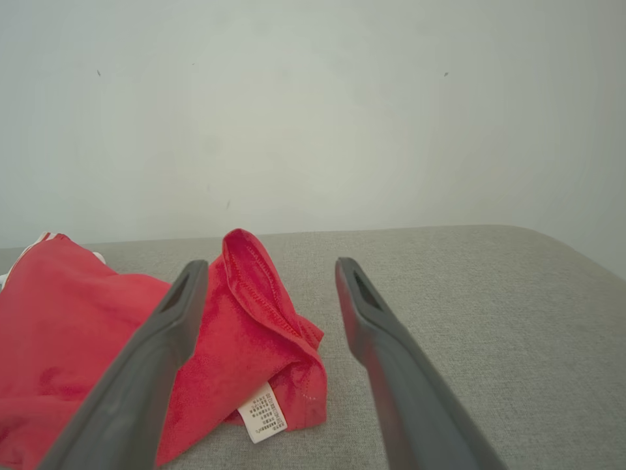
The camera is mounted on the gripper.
<question>Based on this photo, what's the distance between pixel (x=290, y=78) and pixel (x=42, y=82)? (Unit: centimeters) Reply in plain English.</question>
<answer>Around 43.2 cm.</answer>
<question>Can you tell how far pixel (x=454, y=101) is from the camera? (Unit: centimeters) Reply in plain English.</question>
<answer>That's 56.6 cm.</answer>
<question>Pixel (x=461, y=91): more than 28 cm from the lens or not?</question>
<answer>Yes</answer>
